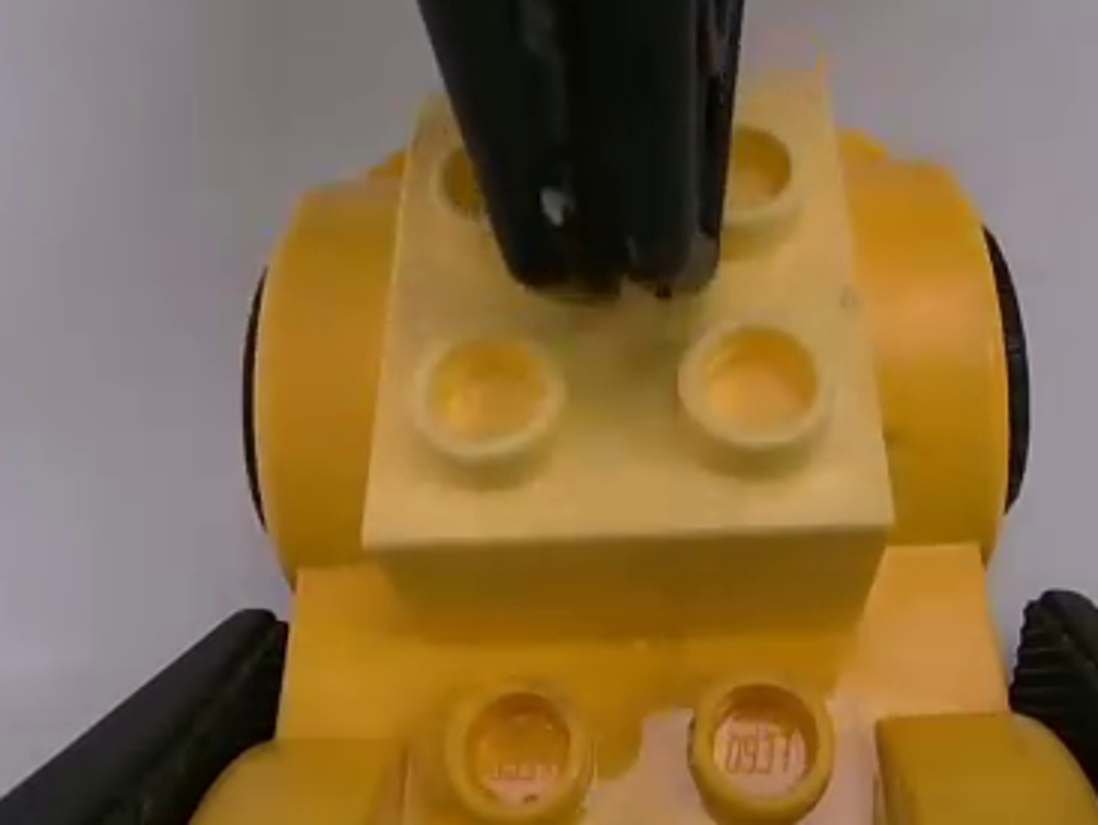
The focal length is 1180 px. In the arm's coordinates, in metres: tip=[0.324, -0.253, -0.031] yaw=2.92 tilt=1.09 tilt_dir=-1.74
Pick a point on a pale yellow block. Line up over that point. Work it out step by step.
Pale yellow block: at (625, 454)
Going straight down, the gripper lands at: (655, 673)
Error right in the picture ≈ 0.002 m
Error up in the picture ≈ 0.002 m
Picture right, in the arm's axes = (cos(yaw), sin(yaw)) = (cos(2.92), sin(2.92)) = (-0.976, 0.220)
Picture up, in the arm's axes = (-sin(yaw), cos(yaw)) = (-0.220, -0.976)
Move = error right * picture right + error up * picture up = 0.002 * (-0.976, 0.220) + 0.002 * (-0.220, -0.976) = (-0.002, -0.002) m
Target = tip + move = (0.324, -0.253) + (-0.002, -0.002) = (0.322, -0.255) m
Distance to move = sqrt((-0.002)^2 + (-0.002)^2) = 0.003 m
Lined up before moving (within 0.02 m)? 0.003 < 0.02, so yes
